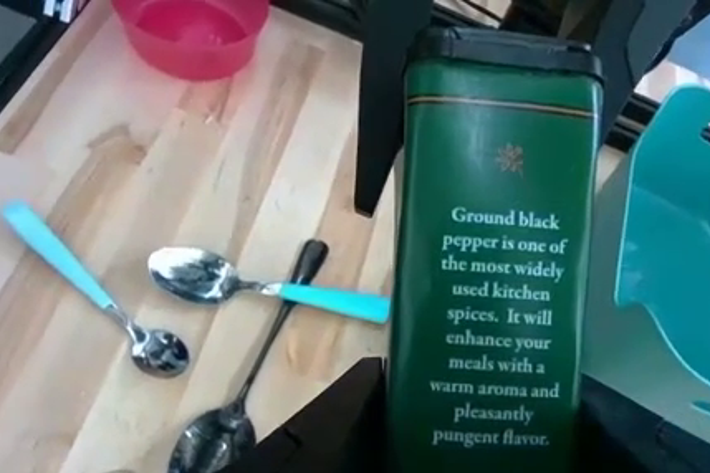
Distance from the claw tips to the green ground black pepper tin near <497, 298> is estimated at 3.8 cm.
